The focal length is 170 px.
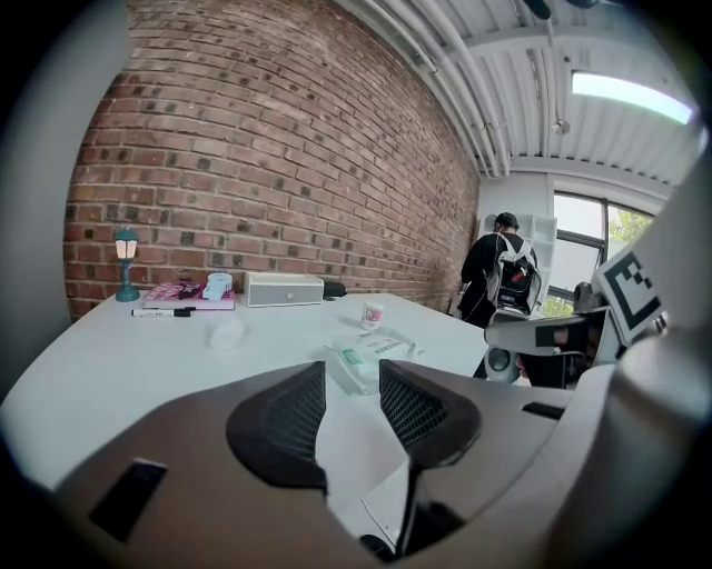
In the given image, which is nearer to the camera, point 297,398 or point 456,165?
point 297,398

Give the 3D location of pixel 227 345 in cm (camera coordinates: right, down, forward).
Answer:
(-22.4, 10.9, 24.2)

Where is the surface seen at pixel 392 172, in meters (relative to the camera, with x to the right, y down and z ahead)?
(0.206, -0.629, 0.846)

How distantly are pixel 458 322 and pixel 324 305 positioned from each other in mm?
569

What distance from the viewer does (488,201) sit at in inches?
82.28

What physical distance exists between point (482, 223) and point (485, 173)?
934 mm

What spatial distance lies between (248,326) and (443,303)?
202.9 centimetres

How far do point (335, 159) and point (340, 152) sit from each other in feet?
0.160

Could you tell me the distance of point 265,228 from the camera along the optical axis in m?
0.524

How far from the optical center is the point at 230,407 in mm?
45

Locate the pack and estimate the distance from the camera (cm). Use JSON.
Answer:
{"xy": [367, 357], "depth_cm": 25.6}

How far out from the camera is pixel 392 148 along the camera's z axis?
80.0cm

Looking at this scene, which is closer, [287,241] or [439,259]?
[287,241]

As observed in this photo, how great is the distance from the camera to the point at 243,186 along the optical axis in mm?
437

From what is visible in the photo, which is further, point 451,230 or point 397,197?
point 451,230

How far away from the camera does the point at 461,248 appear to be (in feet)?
6.290

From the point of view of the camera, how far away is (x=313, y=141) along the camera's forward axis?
1.756ft

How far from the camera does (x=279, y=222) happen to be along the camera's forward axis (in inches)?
21.71
